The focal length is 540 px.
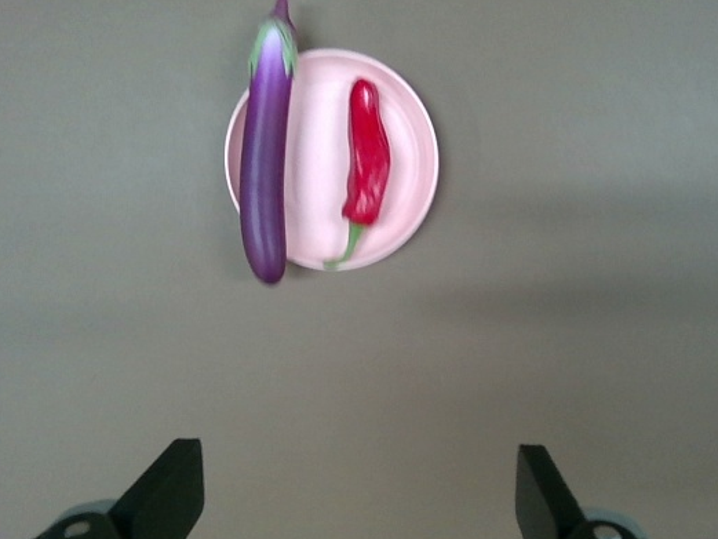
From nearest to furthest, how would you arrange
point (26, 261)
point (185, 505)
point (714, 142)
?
point (185, 505)
point (714, 142)
point (26, 261)

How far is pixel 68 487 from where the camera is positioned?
0.598m

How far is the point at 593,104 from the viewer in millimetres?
496

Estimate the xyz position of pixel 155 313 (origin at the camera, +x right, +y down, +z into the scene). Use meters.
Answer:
(-0.207, 0.045, 0.558)

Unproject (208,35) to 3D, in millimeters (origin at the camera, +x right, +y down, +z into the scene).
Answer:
(-140, -219, 508)

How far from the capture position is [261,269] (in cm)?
48.6

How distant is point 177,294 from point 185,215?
3.17 inches

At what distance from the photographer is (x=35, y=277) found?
0.558m

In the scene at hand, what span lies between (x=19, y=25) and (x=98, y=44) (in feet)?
0.237

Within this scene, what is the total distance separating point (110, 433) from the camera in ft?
1.916

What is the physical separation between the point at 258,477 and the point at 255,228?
284 millimetres

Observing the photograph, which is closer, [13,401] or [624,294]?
[624,294]

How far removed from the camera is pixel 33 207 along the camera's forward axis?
545 millimetres

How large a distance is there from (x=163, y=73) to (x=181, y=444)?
0.455 metres

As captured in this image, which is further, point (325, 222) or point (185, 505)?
point (325, 222)

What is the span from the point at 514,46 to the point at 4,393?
2.054ft

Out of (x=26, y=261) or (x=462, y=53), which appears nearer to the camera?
(x=462, y=53)

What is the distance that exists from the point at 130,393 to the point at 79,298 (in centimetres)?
11.1

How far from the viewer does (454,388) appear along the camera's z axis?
0.554 metres

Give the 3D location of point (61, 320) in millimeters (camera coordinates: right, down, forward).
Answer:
(-304, 52, 565)

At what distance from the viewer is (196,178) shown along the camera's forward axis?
0.532 m

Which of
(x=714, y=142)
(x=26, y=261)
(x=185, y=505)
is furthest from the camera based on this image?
(x=26, y=261)

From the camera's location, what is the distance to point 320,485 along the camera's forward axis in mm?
582
